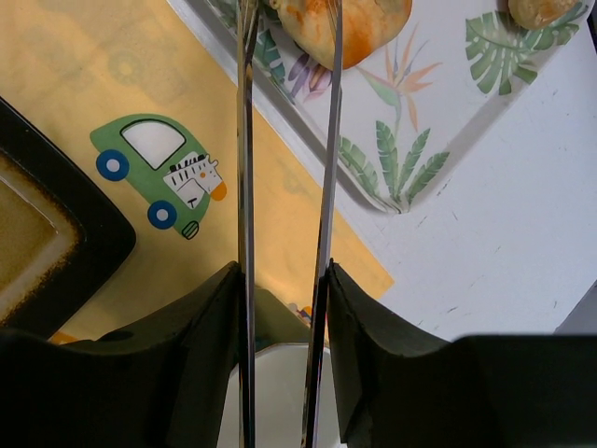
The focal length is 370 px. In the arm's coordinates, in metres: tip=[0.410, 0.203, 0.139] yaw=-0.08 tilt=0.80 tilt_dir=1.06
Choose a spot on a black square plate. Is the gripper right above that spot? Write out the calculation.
Black square plate: at (67, 238)
Where the gripper would land: (223, 224)
Gap right in the image ≈ -0.094 m
Gap up in the image ≈ -0.001 m
Image right, in the arm's axes = (cos(yaw), sin(yaw)) = (cos(-0.08), sin(-0.08)) = (0.997, -0.080)
Image up, in the arm's axes = (-sin(yaw), cos(yaw)) = (0.080, 0.997)
Move = gap right × image right + gap up × image up = -0.094 × (0.997, -0.080) + (-0.001) × (0.080, 0.997) = (-0.094, 0.007) m
New position = tip + move = (0.410, 0.203) + (-0.094, 0.007) = (0.316, 0.210) m
Length of the move = √((-0.094)² + 0.007²) = 0.094 m
Lined up (within 0.02 m)? 0.094 ≥ 0.02, so no
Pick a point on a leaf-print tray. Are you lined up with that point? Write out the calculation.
Leaf-print tray: at (425, 95)
Where the gripper would land: (223, 224)
Gap right in the image ≈ 0.167 m
Gap up in the image ≈ 0.099 m
Image right, in the arm's axes = (cos(yaw), sin(yaw)) = (cos(-0.08), sin(-0.08)) = (0.997, -0.080)
Image up, in the arm's axes = (-sin(yaw), cos(yaw)) = (0.080, 0.997)
Move = gap right × image right + gap up × image up = 0.167 × (0.997, -0.080) + 0.099 × (0.080, 0.997) = (0.174, 0.085) m
New position = tip + move = (0.410, 0.203) + (0.174, 0.085) = (0.584, 0.288) m
Length of the move = √(0.174² + 0.085²) = 0.194 m
Lined up (within 0.02 m)? 0.194 ≥ 0.02, so no
